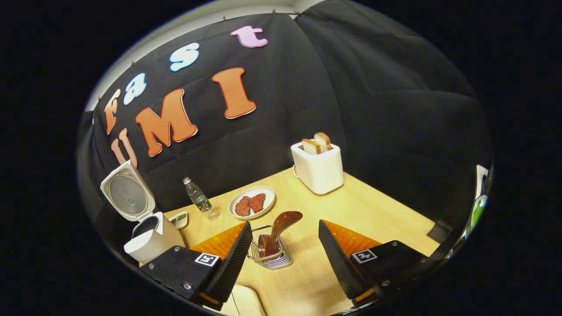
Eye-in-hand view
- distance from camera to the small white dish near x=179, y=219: 50 centimeters
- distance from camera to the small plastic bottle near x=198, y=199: 44 centimeters
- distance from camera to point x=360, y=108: 59 centimeters
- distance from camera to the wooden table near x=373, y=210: 29 centimeters
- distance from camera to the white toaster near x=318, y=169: 39 centimeters
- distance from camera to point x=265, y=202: 49 centimeters
